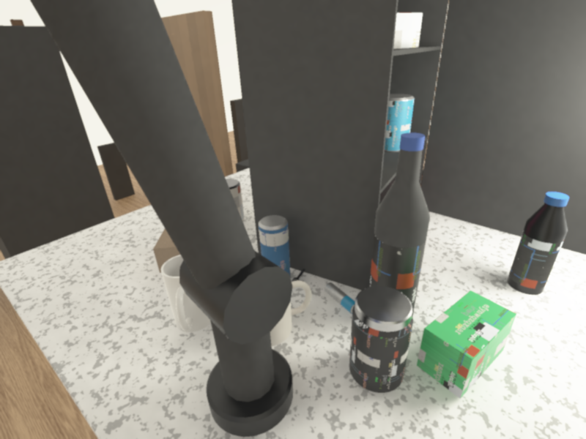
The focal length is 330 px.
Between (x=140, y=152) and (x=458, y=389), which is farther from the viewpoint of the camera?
(x=458, y=389)

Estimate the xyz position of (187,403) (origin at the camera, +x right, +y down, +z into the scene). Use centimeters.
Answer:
(-13.8, 24.2, 42.8)

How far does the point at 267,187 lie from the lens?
62.4 centimetres

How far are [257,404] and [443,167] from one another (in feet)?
2.27

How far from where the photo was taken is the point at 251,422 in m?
0.37

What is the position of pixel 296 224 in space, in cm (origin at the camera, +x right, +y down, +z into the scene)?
(0.6, 0.9, 62.6)

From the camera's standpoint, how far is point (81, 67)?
19.1cm

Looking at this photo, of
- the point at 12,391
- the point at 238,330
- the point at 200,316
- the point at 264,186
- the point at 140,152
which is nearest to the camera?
the point at 140,152

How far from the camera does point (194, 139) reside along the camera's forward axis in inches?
9.21

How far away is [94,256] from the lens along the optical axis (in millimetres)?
755

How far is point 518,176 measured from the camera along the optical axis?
71.1 centimetres

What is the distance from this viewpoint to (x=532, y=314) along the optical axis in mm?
543

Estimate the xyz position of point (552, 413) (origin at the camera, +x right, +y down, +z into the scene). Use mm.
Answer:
(318, 237, 398)

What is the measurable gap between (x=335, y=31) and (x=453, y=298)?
0.48 m

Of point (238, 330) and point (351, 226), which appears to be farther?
point (351, 226)

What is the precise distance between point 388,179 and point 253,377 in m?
0.37

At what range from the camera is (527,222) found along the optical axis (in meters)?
0.56

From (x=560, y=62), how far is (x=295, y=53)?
504mm

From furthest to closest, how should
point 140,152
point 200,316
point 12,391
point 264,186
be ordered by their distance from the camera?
point 12,391 → point 264,186 → point 200,316 → point 140,152

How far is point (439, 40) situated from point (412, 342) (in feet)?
2.09

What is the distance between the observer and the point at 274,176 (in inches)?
23.81

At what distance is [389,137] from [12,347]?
2086 mm
